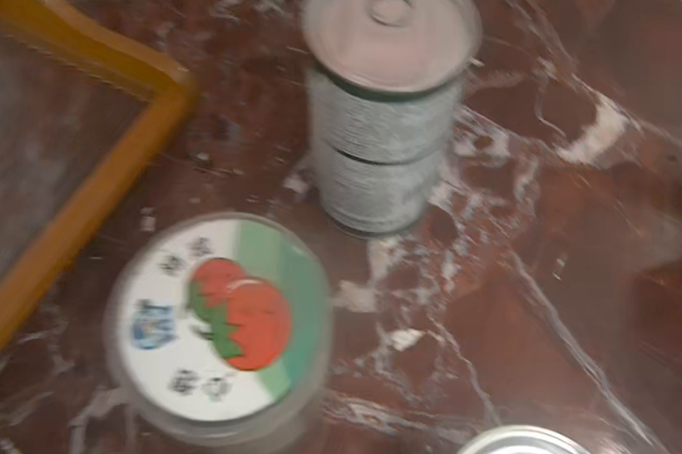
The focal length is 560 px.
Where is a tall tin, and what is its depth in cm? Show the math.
Pixel: (387, 19)
Edge pixels: (310, 101), (462, 89)
Size in the image = √((462 - 310)² + (101 - 89)²) = 152 px
True size ≈ 6.8 cm
Distance from the camera = focal length × true size / size in the image = 560 × 6.8 / 152 = 25.1 cm
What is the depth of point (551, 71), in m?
0.396
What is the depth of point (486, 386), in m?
0.289
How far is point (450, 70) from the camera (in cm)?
23.5
